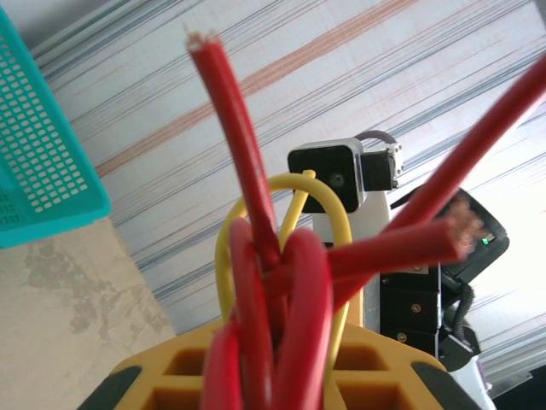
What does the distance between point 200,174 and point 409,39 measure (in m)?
0.51

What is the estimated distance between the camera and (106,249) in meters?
0.60

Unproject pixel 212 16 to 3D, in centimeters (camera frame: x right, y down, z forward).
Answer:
(-11.5, -37.8, 67.0)

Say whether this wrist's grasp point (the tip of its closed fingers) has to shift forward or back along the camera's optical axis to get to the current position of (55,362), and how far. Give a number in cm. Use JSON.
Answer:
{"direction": "forward", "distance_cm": 31.1}

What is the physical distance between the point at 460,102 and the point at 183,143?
579mm

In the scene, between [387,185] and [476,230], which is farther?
[476,230]

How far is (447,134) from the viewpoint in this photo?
0.68 m

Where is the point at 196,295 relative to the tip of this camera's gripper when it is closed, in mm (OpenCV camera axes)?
(-163, 171, 646)

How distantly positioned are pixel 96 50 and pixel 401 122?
0.65 meters

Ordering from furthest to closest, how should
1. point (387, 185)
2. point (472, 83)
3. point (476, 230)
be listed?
1. point (472, 83)
2. point (476, 230)
3. point (387, 185)

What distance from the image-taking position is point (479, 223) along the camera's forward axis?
22.8 cm

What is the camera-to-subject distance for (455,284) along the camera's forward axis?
0.26 metres

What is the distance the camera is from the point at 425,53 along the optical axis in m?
0.67

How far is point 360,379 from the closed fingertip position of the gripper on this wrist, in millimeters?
39

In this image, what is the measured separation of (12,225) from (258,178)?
501mm

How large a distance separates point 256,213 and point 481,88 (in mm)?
780

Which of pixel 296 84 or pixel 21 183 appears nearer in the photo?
pixel 21 183

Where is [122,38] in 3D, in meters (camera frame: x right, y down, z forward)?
(-0.305, -0.341, 0.682)

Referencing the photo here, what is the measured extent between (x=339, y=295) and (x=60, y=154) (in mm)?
521

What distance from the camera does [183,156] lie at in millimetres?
707

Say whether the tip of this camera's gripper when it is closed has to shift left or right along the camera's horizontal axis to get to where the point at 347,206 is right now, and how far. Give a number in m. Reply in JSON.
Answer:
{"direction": "right", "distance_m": 0.045}

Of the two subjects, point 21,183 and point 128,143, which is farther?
point 128,143

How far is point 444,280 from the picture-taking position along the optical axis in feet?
0.85

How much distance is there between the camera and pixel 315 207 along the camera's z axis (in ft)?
0.66

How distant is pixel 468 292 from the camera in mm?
268

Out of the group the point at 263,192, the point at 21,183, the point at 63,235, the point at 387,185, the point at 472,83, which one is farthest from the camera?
the point at 472,83

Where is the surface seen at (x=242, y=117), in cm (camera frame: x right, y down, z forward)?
(-0.5, -1.6, 6.1)
